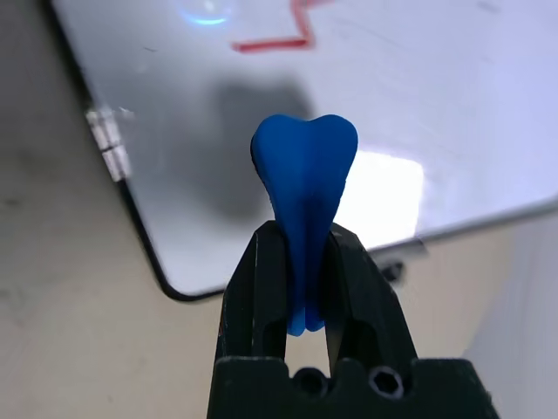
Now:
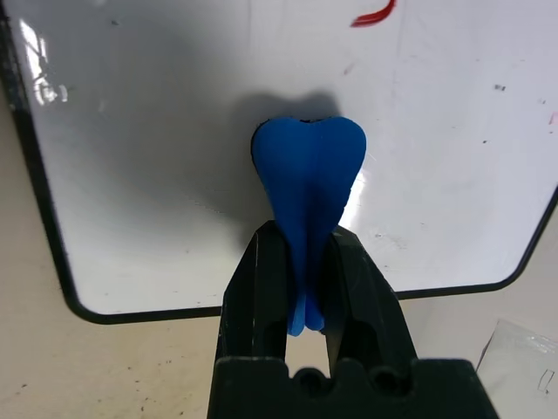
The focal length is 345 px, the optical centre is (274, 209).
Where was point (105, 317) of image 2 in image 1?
[193, 298]
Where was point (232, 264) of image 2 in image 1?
hidden
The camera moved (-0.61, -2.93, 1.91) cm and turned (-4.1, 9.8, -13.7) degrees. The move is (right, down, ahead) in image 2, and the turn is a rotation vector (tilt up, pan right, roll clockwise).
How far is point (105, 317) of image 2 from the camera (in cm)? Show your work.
Same point in image 1: (193, 298)
Lens distortion: small
Corrected for the turn = (193, 298) rotated by (4.1, -9.8, 13.7) degrees = (112, 247)
Disparity in y = 247 − 317 = -70 px
Pixels from centre = 247 − 209 = 38 px
Depth = (focal length × move down − pixels from centre × move ahead) / disparity = (345 × (-2.93) − 38 × 1.91) / (-70) = (-1010.85 − 72.58) / (-70) = -1083.43 / (-70) = 15.5 cm
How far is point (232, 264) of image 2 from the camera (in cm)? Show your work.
Same point in image 1: hidden, so can't triangulate
Depth by eye ≈ 15.5 cm
